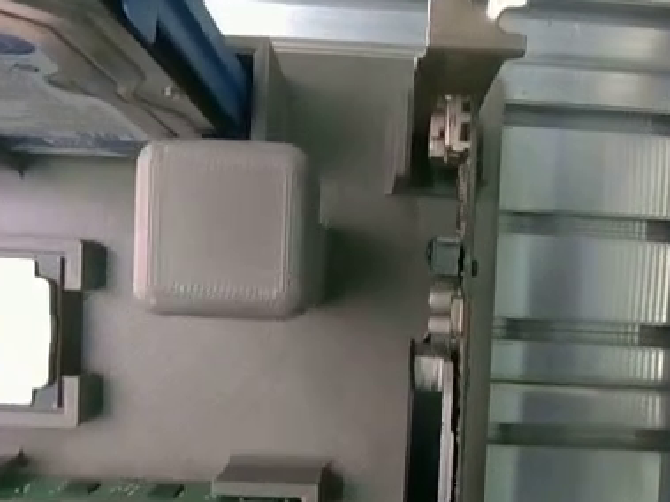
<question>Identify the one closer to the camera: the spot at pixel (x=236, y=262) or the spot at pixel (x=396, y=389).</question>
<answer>It's the spot at pixel (x=236, y=262).</answer>
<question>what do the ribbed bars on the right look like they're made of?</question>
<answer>metal, probably aluminium</answer>
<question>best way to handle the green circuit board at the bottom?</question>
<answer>by its edges, gently</answer>
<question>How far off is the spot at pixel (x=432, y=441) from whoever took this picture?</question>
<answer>The depth is 17.4 centimetres.</answer>
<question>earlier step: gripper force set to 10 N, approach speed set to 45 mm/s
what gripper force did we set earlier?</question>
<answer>10 N</answer>
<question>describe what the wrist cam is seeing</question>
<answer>A top-down view of a grey fixture board with a rounded grey block, computer parts seated in holders around it, and silver metal rails along the right side.</answer>
